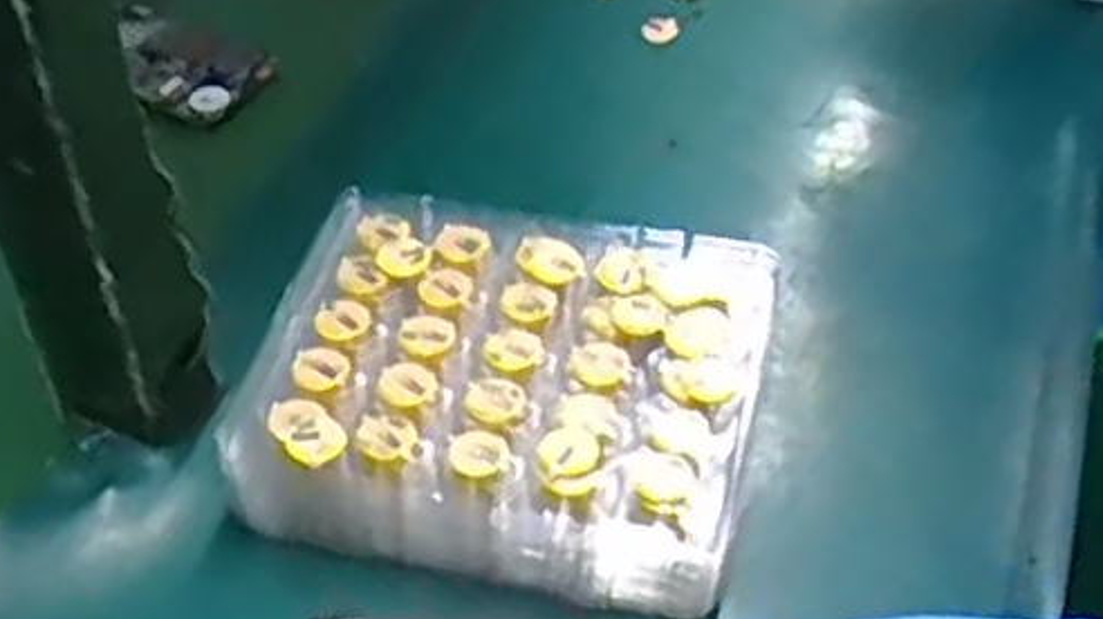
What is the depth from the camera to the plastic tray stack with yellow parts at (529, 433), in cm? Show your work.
Edges: (223, 404), (738, 498)
True size parallel to the image plane ≈ 19.3 cm
Apparent size = √((738 - 223)² + (498 - 404)²) = 524 px
Focal length ≈ 1350 px
Distance = focal length × true size / apparent size = 1350 × 19.3 / 524 = 49.7 cm
